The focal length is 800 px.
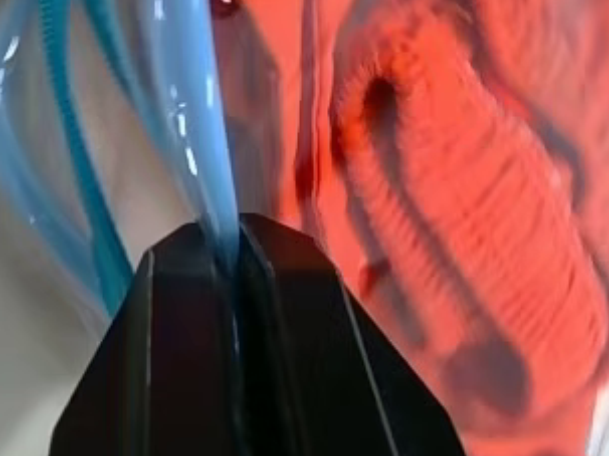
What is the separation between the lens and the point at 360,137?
0.429ft

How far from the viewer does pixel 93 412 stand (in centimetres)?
6.4

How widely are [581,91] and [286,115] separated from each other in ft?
0.25

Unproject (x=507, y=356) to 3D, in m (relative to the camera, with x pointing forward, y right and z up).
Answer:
(0.148, 0.035, -0.023)

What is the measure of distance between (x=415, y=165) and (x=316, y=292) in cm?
6.4

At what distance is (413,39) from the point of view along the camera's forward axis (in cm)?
14.0

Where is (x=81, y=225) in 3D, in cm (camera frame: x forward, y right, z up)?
(11.1, -3.2, 0.0)

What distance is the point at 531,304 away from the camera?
15.2 centimetres

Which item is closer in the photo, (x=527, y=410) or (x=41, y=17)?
(x=41, y=17)

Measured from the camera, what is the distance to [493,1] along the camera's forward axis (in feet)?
0.51

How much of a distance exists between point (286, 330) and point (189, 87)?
1.63 inches

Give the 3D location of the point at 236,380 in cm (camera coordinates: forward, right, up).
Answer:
(6.8, -0.6, -1.3)

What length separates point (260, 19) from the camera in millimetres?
121

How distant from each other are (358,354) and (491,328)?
0.08 m

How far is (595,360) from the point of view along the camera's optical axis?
6.47 inches

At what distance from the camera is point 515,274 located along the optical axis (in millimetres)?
149

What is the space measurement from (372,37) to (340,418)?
0.08 metres

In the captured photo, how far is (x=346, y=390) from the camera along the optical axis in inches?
2.69
